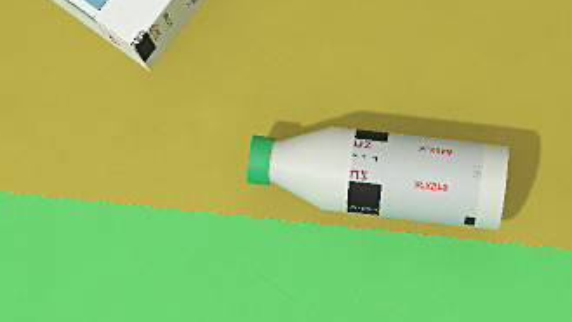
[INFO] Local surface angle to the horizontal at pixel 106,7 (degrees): 0
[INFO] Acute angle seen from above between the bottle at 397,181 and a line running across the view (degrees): 7
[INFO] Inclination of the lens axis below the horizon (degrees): 78
